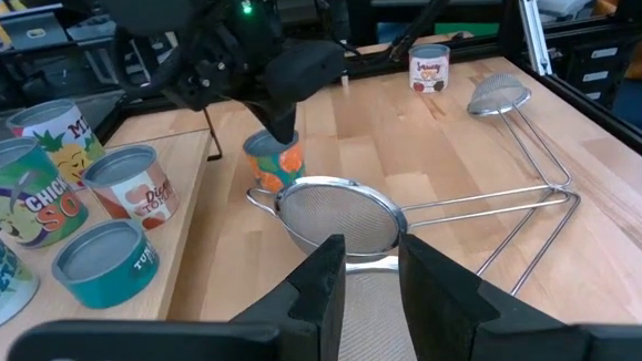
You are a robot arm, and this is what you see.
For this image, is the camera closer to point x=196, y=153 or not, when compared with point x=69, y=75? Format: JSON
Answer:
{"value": true}
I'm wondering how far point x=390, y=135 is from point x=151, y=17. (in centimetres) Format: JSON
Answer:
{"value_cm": 33.7}
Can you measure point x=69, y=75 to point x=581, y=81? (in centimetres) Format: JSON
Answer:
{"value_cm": 333.8}
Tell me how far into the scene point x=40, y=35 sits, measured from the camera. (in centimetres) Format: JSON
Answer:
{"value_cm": 167.9}
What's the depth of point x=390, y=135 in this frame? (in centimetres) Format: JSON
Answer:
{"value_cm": 49.2}
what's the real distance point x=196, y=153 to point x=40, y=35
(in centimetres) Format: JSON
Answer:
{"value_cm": 177.5}
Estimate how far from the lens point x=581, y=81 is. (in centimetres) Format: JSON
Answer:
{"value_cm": 67.2}
